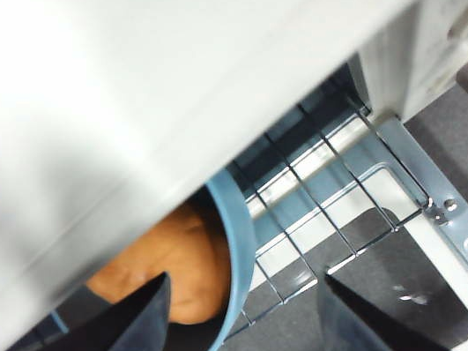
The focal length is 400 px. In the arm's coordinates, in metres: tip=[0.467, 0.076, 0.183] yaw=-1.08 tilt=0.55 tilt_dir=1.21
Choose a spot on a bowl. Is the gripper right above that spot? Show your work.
Bowl: at (239, 251)
Going straight down, the gripper lands at: (327, 251)
Error right in the image ~ -0.010 m
Error up in the image ~ 0.009 m
Image right, in the arm's axes = (cos(yaw), sin(yaw)) = (cos(-1.08), sin(-1.08)) = (0.471, -0.882)
Image up, in the arm's axes = (-sin(yaw), cos(yaw)) = (0.882, 0.471)
Move = error right * image right + error up * image up = -0.010 * (0.471, -0.882) + 0.009 * (0.882, 0.471) = (0.003, 0.013) m
Goal = tip + move = (0.467, 0.076) + (0.003, 0.013) = (0.470, 0.089) m
Distance to move = sqrt(0.003**2 + 0.013**2) = 0.013 m
Lined up (within 0.02 m)? 0.013 < 0.02, so yes
